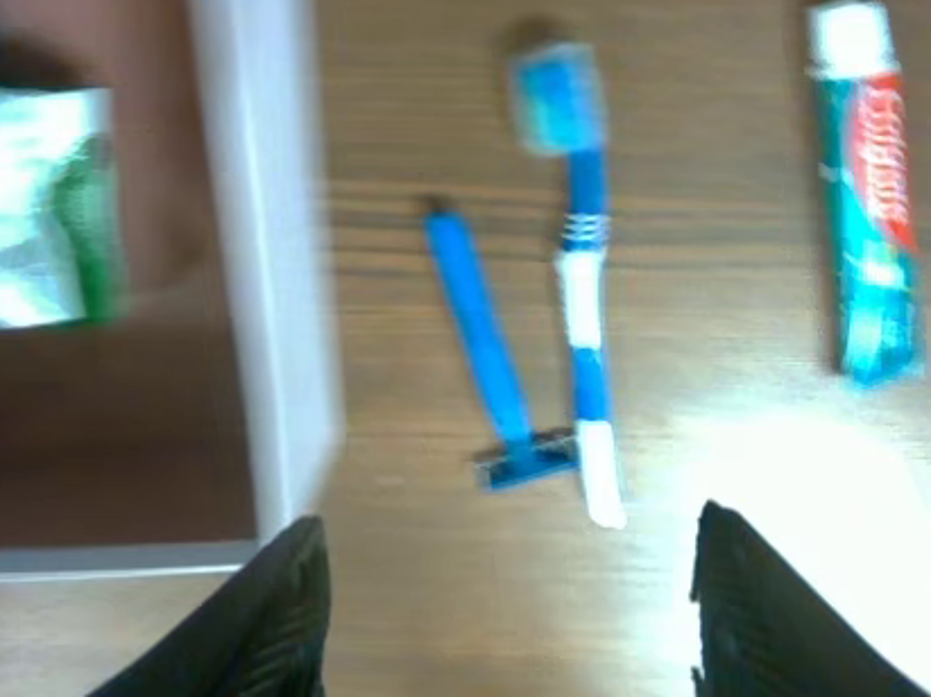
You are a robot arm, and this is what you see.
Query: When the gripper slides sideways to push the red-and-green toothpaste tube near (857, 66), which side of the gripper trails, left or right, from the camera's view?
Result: Left.
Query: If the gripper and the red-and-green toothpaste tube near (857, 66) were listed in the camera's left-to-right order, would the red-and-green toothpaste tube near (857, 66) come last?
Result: Yes.
